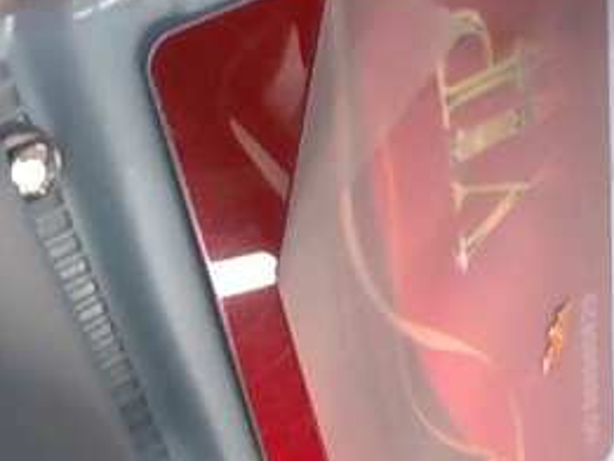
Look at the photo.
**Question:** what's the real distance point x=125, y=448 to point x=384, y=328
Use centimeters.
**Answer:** That's roughly 3.2 cm.

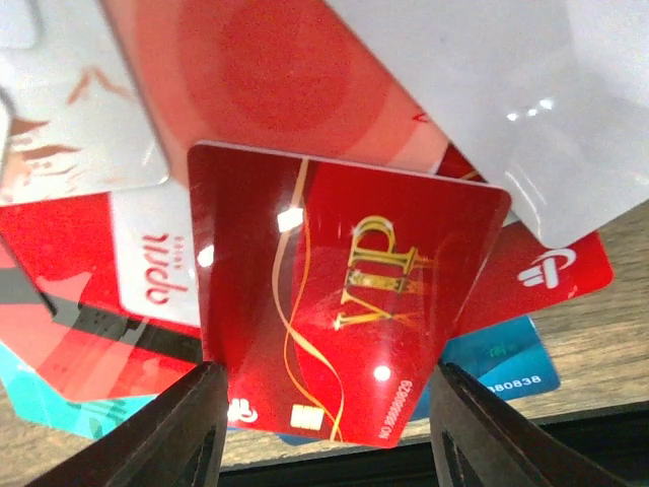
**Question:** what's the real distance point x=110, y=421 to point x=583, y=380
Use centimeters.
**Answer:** That's roughly 14.4 cm.

